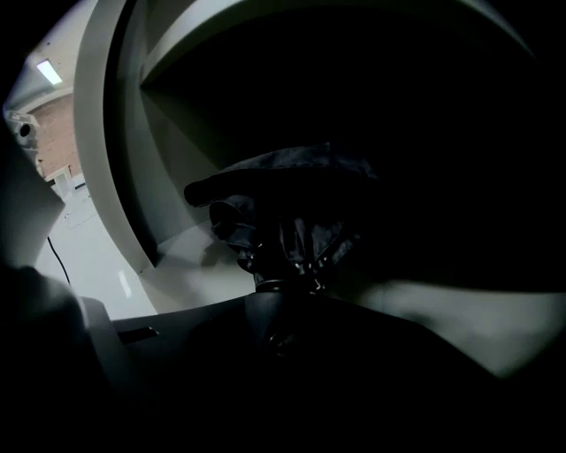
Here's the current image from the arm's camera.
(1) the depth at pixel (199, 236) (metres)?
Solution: About 0.194 m.
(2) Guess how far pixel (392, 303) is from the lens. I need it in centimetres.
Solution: The depth is 14.6 cm.
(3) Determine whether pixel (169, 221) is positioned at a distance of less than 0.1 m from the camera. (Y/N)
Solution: N
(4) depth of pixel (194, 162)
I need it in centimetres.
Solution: Its depth is about 15.0 cm.
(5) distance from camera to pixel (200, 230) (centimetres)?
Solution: Close to 20.3 cm.
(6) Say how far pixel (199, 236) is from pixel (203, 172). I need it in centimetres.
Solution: ~10.1 cm
